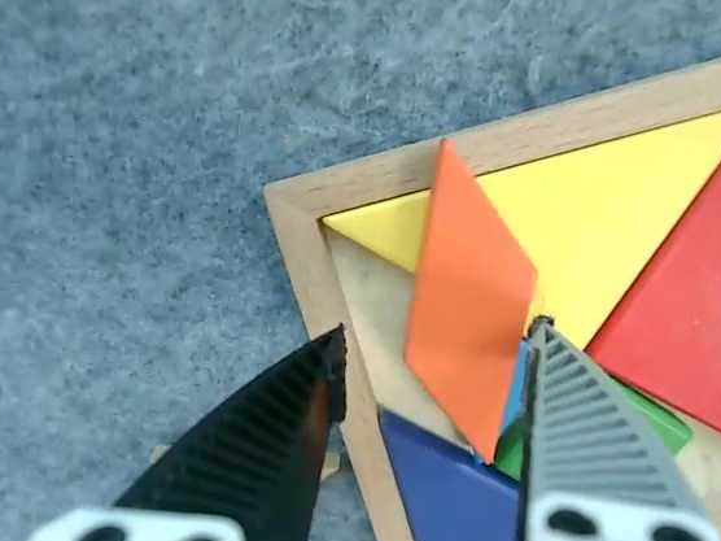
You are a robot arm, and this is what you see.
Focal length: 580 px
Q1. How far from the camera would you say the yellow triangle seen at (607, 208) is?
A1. It's roughly 128 millimetres from the lens.

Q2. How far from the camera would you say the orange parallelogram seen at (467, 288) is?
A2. It's roughly 128 millimetres from the lens.

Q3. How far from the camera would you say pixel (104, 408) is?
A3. It's roughly 157 millimetres from the lens.

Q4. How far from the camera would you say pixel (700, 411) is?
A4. It's roughly 140 millimetres from the lens.

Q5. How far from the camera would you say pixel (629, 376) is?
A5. It's roughly 138 millimetres from the lens.

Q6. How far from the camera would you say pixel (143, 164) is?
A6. It's roughly 138 millimetres from the lens.

